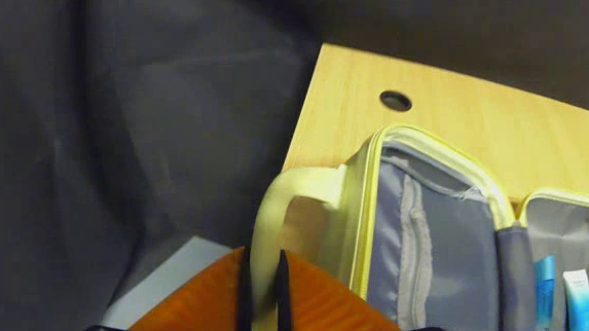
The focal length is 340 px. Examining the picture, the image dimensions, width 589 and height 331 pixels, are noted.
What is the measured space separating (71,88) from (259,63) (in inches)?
14.66

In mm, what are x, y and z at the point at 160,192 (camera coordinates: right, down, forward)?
(-346, 91, 813)

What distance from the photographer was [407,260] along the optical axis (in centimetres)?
27.2

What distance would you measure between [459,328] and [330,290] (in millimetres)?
217

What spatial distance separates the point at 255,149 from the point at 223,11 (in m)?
0.369

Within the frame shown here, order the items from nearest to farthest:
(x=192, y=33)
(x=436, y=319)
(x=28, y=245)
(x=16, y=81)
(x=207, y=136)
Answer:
1. (x=436, y=319)
2. (x=16, y=81)
3. (x=28, y=245)
4. (x=192, y=33)
5. (x=207, y=136)

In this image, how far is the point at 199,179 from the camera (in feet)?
2.636

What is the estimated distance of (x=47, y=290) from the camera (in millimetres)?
488

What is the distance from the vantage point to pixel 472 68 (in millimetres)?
577

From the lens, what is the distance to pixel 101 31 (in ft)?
1.517

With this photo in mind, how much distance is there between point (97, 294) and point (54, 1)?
0.772 meters

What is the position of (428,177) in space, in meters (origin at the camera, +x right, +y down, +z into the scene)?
(0.138, 0.018, 0.323)

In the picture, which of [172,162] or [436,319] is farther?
[172,162]

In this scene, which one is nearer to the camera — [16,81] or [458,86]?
[16,81]

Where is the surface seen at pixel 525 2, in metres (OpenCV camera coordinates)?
(0.423, -0.295, 0.406)

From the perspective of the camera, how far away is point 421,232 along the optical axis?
0.293 meters

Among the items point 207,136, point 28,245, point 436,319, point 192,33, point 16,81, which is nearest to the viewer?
point 436,319

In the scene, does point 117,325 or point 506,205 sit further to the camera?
point 117,325

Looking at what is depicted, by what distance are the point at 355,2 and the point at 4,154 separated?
63.4cm

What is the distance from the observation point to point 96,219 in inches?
24.64

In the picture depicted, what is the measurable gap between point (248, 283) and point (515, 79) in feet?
2.341

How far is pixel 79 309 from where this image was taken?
622mm

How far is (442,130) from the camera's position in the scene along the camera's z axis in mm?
534
